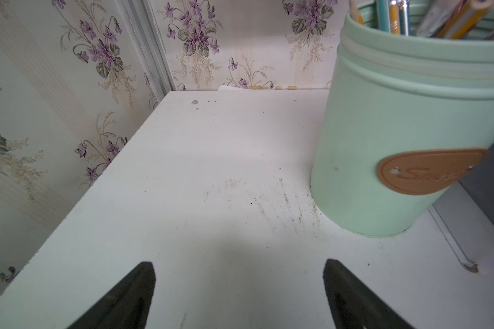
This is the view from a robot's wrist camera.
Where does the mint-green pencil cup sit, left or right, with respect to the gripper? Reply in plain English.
From the hand's current position, the mint-green pencil cup is to the right.
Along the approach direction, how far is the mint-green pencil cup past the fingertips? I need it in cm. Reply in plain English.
Projected onto the approach axis, the distance from the fingertips to the mint-green pencil cup comes to 3.7 centimetres.
